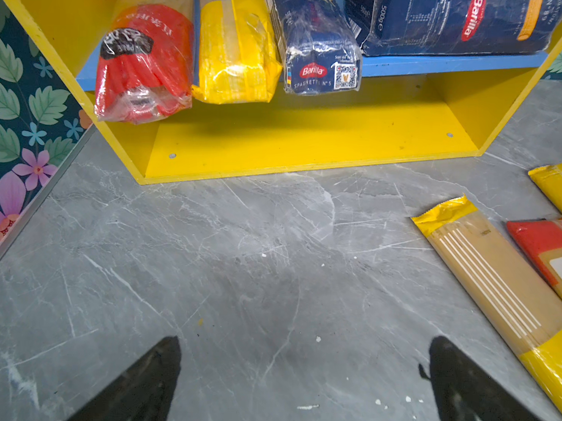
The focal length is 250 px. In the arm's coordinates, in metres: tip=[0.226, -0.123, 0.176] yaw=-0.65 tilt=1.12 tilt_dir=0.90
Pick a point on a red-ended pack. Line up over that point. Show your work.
Red-ended pack: pixel (144, 62)
Spot straight below the gripper: (296, 390)
Gap right in the image ≈ -0.113 m
Gap up in the image ≈ 0.169 m
Image right, in the arm's axes = (cos(yaw), sin(yaw)) = (cos(-0.65), sin(-0.65)) = (0.796, -0.605)
Image up, in the arm's axes = (-sin(yaw), cos(yaw)) = (0.605, 0.796)
Move = gap right × image right + gap up × image up = -0.113 × (0.796, -0.605) + 0.169 × (0.605, 0.796) = (0.012, 0.203) m
Goal = tip + move = (0.226, -0.123) + (0.012, 0.203) = (0.238, 0.080) m
Length of the move = √(0.012² + 0.203²) = 0.203 m
Lined up to begin with (within 0.02 m)? 0.203 ≥ 0.02, so no
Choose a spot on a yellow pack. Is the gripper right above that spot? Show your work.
Yellow pack: pixel (241, 68)
Spot straight below the gripper: (296, 390)
Gap right in the image ≈ -0.048 m
Gap up in the image ≈ 0.184 m
Image right, in the arm's axes = (cos(yaw), sin(yaw)) = (cos(-0.65), sin(-0.65)) = (0.796, -0.605)
Image up, in the arm's axes = (-sin(yaw), cos(yaw)) = (0.605, 0.796)
Move = gap right × image right + gap up × image up = -0.048 × (0.796, -0.605) + 0.184 × (0.605, 0.796) = (0.073, 0.176) m
Goal = tip + move = (0.226, -0.123) + (0.073, 0.176) = (0.299, 0.053) m
Length of the move = √(0.073² + 0.176²) = 0.191 m
Lined up (within 0.02 m)? 0.191 ≥ 0.02, so no
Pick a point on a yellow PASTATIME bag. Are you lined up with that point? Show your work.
Yellow PASTATIME bag: pixel (547, 338)
Spot straight below the gripper: (296, 390)
Gap right in the image ≈ 0.229 m
Gap up in the image ≈ 0.033 m
Image right, in the arm's axes = (cos(yaw), sin(yaw)) = (cos(-0.65), sin(-0.65)) = (0.796, -0.605)
Image up, in the arm's axes = (-sin(yaw), cos(yaw)) = (0.605, 0.796)
Move = gap right × image right + gap up × image up = 0.229 × (0.796, -0.605) + 0.033 × (0.605, 0.796) = (0.202, -0.112) m
Goal = tip + move = (0.226, -0.123) + (0.202, -0.112) = (0.428, -0.235) m
Length of the move = √(0.202² + (-0.112)²) = 0.231 m
Lined up (within 0.02 m)? 0.231 ≥ 0.02, so no
